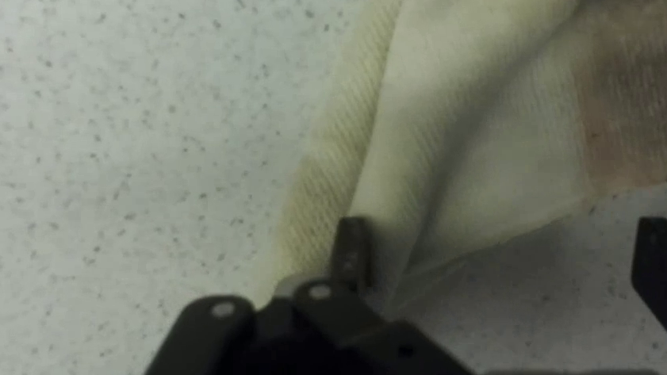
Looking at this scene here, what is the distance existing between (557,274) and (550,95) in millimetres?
76

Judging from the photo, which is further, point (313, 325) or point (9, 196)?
point (9, 196)

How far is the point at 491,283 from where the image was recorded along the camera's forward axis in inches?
7.98

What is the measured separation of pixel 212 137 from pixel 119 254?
49 millimetres

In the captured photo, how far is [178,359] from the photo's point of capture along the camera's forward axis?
0.102 m

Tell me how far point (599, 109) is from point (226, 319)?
11.7 centimetres

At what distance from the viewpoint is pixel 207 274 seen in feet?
0.642

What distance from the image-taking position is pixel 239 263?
0.640 feet

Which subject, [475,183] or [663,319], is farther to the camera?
[475,183]

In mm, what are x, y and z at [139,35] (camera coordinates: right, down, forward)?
(-55, -44, 170)

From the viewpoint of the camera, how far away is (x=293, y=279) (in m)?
0.160

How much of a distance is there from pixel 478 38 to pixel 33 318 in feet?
0.536

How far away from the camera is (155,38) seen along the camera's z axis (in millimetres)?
171

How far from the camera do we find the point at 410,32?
0.149 metres

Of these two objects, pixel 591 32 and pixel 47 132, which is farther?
pixel 47 132

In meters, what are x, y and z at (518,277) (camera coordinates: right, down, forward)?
(0.066, 0.032, 0.203)

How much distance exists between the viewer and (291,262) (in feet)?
0.546

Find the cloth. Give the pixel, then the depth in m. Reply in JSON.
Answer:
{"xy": [504, 9], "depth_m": 0.140}
